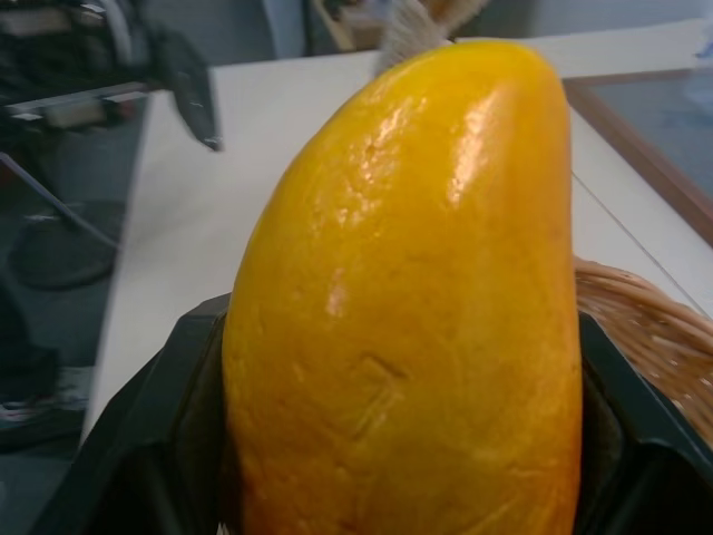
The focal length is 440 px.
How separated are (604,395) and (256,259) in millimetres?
52

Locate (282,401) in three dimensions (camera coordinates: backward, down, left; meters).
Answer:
(-0.057, 0.017, 0.009)

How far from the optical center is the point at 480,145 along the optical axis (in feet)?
0.19

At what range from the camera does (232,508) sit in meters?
0.06

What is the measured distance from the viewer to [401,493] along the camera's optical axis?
0.05m

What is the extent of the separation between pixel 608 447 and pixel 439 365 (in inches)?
1.05

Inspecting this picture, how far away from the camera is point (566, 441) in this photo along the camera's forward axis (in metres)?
0.06

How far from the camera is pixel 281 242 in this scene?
59mm

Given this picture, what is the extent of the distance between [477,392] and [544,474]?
0.01m

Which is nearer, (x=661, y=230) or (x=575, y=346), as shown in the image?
(x=575, y=346)

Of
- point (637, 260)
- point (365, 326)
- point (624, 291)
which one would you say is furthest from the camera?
point (637, 260)

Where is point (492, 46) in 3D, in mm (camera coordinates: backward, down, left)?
(-67, -34, -22)

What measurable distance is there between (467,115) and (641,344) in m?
0.20

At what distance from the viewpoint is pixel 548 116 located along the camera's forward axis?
63 millimetres

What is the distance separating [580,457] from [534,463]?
0.01m

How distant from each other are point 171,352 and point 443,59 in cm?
5.9

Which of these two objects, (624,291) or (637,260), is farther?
(637,260)

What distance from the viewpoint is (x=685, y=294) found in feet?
1.02

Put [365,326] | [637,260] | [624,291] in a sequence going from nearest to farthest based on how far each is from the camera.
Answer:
[365,326]
[624,291]
[637,260]

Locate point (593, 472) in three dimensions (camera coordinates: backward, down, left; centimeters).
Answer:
(-6.0, 2.9, -3.4)

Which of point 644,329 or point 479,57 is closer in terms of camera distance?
point 479,57

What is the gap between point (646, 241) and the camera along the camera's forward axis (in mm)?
346

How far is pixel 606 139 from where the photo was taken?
0.45 metres
